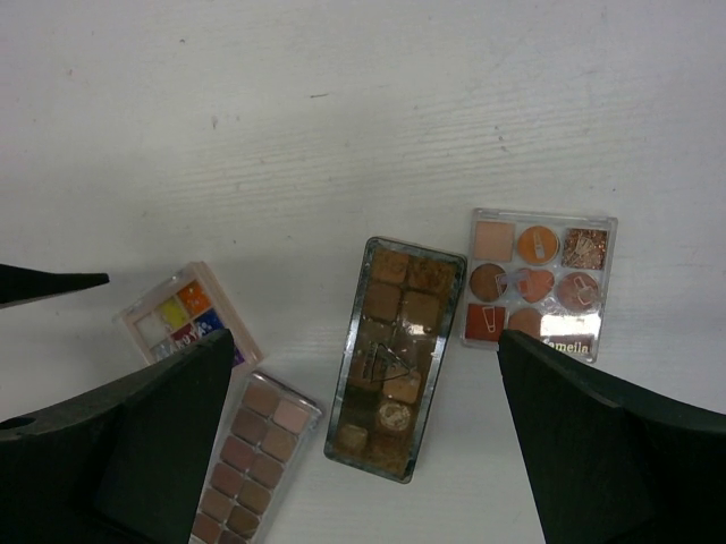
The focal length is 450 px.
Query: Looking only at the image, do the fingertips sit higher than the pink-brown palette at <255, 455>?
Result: yes
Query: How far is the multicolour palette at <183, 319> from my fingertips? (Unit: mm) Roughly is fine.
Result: 163 mm
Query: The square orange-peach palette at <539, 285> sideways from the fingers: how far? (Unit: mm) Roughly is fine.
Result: 85 mm right
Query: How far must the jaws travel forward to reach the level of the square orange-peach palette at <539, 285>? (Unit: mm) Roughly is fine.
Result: 57 mm
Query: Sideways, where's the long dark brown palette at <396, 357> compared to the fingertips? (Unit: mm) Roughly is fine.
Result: 17 mm right
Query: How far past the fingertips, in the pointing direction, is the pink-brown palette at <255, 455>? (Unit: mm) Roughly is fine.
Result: 17 mm
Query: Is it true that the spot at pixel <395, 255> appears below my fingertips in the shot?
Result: no
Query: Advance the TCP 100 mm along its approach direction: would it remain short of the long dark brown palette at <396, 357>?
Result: no
